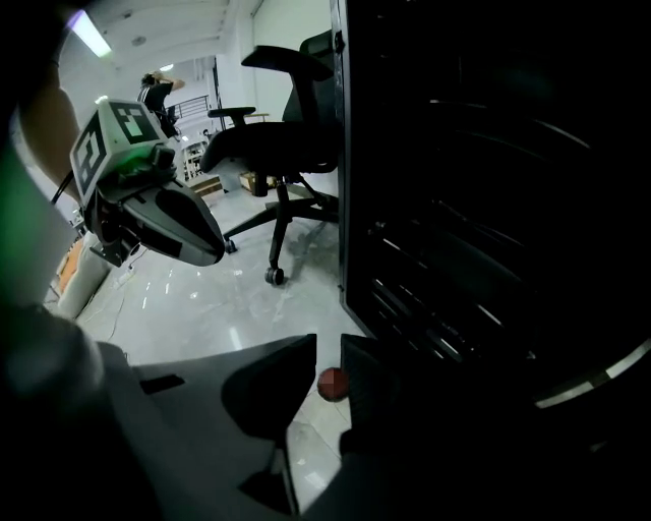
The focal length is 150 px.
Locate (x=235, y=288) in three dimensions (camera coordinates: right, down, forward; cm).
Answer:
(-35.8, 10.8, 54.5)

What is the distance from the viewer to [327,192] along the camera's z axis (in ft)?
3.310

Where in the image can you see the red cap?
[331,384]

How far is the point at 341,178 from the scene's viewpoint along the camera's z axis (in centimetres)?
22.4

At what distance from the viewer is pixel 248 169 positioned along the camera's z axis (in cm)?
42.8

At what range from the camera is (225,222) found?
1.092 meters

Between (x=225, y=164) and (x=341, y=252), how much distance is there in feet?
1.321

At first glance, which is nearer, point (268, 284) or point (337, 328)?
point (337, 328)

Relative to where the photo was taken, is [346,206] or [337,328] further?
[337,328]

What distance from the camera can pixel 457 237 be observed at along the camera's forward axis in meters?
0.242

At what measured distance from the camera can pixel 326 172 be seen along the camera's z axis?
27.50 inches

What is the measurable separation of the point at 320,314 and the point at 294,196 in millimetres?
1158

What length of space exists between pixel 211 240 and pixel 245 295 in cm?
45.1

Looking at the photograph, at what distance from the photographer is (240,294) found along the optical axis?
0.523m

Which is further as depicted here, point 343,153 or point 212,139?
point 212,139

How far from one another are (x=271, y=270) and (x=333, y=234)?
1.284ft

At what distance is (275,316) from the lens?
453 mm

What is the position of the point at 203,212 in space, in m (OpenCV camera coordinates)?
(-0.145, -0.058, 0.149)
